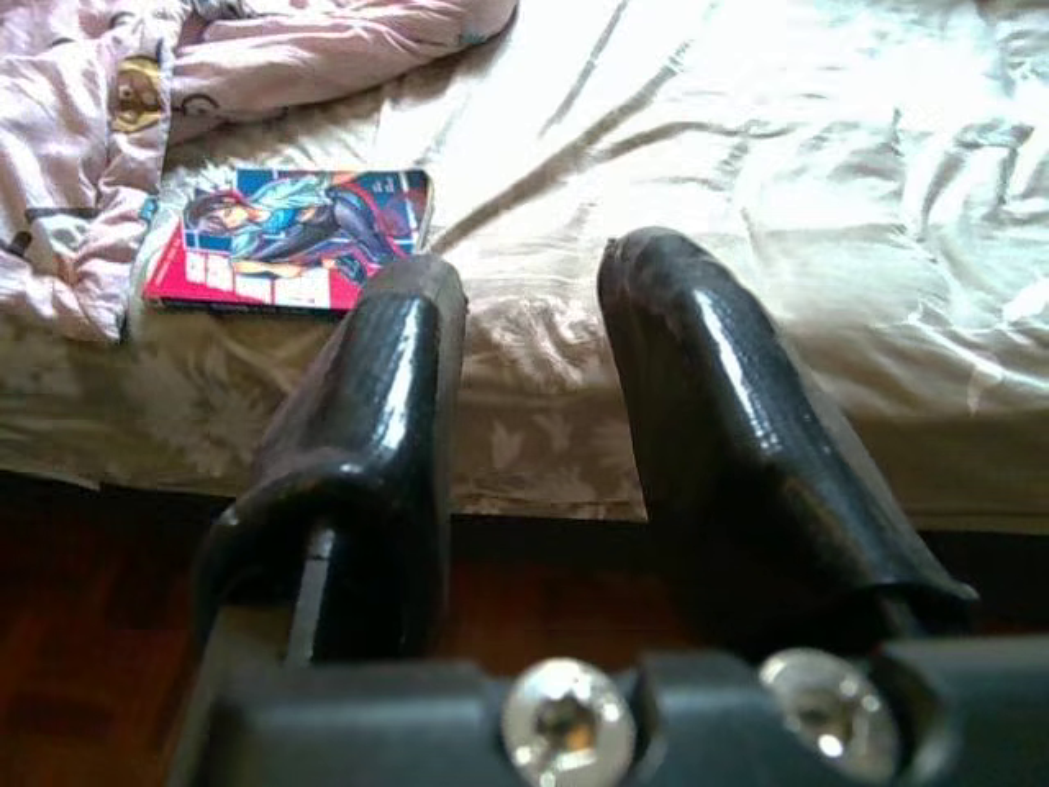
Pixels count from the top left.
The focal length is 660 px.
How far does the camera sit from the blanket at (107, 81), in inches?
approximately 22.6 in

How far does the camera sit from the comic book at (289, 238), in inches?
approximately 21.4 in

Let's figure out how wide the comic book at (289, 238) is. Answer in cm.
approximately 21.2 cm

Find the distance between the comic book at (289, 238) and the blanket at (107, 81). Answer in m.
approximately 0.222 m

